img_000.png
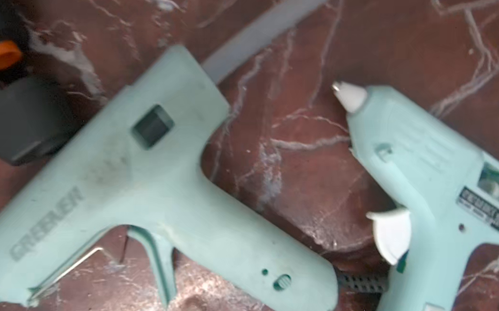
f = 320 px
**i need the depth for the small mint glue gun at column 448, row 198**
about 16.9 centimetres

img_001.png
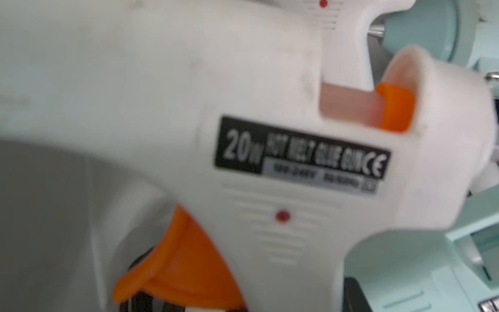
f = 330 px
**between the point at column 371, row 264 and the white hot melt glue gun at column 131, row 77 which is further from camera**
the point at column 371, row 264

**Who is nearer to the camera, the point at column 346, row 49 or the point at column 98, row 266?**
the point at column 346, row 49

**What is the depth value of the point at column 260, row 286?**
about 7.0 centimetres

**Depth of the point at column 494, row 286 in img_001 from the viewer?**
about 9.3 centimetres

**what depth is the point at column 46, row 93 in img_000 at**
about 13.7 centimetres

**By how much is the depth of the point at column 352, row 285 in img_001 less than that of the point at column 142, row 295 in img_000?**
9.6 centimetres

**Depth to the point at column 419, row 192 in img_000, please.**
about 16.7 centimetres

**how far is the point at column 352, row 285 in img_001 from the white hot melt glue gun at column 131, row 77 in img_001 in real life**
about 7.2 centimetres

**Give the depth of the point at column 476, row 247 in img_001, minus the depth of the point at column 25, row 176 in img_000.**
-7.1 centimetres

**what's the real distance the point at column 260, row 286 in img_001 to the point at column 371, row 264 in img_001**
about 5.6 centimetres

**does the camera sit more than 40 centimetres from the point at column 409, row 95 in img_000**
no

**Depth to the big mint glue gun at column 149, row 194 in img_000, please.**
about 14.1 centimetres

